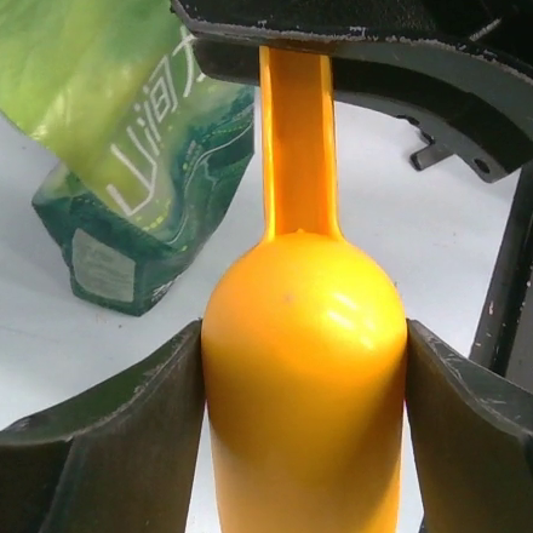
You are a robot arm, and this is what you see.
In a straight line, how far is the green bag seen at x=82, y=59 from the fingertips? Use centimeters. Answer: My estimate: 16.1 cm.
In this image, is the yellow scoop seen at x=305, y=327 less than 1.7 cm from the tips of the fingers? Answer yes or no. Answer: no
